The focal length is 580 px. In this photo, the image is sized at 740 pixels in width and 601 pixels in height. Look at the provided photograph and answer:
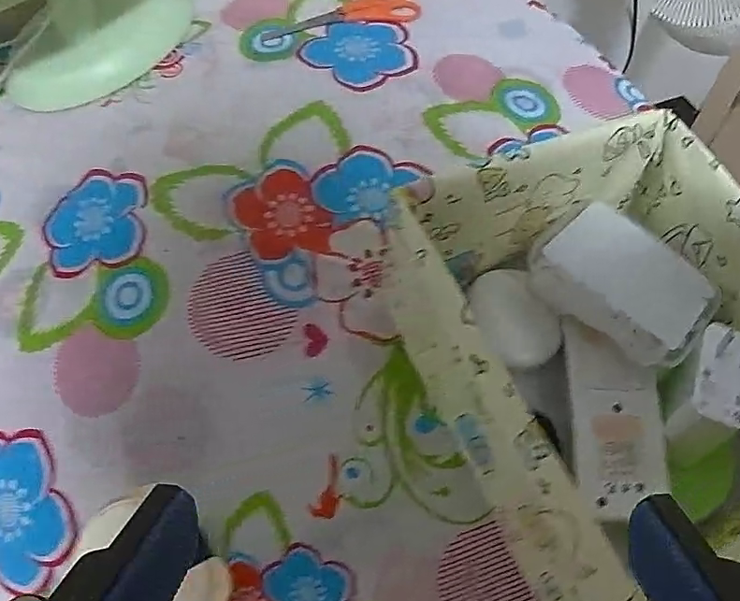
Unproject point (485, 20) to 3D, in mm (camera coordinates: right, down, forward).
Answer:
(89, -227, 418)

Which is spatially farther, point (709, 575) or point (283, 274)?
point (283, 274)

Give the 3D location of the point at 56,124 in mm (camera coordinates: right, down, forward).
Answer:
(-237, -134, 373)

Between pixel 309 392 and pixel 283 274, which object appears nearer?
pixel 309 392

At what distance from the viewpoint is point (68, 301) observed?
0.305 m

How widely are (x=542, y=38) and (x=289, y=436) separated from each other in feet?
1.161

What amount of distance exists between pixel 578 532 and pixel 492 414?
0.159 feet

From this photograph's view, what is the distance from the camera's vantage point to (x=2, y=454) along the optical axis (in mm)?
263

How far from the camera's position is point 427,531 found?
0.249 metres

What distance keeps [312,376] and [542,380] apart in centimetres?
11.3

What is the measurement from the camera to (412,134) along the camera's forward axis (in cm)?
35.7

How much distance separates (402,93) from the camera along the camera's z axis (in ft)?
1.230

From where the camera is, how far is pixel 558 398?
0.866 feet

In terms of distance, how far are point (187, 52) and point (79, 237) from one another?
0.174 meters

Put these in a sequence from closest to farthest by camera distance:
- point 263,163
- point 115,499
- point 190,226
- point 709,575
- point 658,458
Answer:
point 709,575
point 658,458
point 115,499
point 190,226
point 263,163

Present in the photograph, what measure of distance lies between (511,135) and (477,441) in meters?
0.222

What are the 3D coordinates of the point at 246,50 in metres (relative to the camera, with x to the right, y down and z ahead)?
(-0.095, -0.189, 0.400)

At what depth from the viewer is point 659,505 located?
0.098 m

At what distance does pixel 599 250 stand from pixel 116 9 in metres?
0.415

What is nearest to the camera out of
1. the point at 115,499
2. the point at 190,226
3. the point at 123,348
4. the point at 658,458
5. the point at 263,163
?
the point at 658,458

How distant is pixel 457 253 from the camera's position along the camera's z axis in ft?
0.845

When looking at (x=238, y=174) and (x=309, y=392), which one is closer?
(x=309, y=392)

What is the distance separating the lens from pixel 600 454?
0.740 feet
